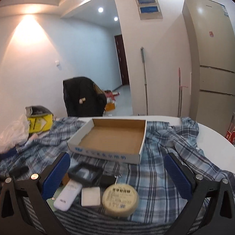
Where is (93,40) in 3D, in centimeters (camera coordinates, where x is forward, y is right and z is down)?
(259.3, -68.1, -224.0)

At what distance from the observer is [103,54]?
10.187ft

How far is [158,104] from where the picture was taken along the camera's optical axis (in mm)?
1620

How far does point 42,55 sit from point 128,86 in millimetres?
3493

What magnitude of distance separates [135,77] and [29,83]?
168.2 cm

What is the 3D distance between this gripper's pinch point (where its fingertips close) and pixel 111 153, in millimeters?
167

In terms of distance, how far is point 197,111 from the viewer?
1.01 meters

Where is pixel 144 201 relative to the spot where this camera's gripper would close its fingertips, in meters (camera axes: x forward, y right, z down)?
(0.060, 0.061, 0.146)

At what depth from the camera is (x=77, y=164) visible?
273 millimetres

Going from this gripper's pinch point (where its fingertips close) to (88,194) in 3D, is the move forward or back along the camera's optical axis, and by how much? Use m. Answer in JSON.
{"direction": "forward", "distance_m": 0.074}

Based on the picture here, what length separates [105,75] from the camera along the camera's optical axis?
3350 mm

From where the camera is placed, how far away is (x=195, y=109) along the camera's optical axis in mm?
1074

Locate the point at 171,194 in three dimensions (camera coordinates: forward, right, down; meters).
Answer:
(0.188, 0.124, 0.175)

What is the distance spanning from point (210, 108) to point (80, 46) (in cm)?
283.8

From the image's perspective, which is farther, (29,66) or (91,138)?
(29,66)

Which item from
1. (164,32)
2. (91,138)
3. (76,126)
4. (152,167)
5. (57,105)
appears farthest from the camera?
(57,105)

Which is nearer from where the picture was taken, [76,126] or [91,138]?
[91,138]

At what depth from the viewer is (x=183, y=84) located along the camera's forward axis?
1.32m

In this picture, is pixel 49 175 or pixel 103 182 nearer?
pixel 49 175

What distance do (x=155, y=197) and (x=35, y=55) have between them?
7.143ft

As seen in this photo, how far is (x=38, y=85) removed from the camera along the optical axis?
145.5 centimetres

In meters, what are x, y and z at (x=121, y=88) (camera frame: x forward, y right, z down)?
(4.295, 0.162, -1.162)

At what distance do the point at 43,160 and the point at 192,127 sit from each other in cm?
58.1

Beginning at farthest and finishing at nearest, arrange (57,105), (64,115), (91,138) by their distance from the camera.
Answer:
(64,115), (57,105), (91,138)

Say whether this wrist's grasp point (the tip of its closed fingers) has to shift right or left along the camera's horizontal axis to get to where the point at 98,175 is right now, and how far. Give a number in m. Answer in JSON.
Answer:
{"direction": "left", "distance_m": 0.047}

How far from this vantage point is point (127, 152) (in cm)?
33.2

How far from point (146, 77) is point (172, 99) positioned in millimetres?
502
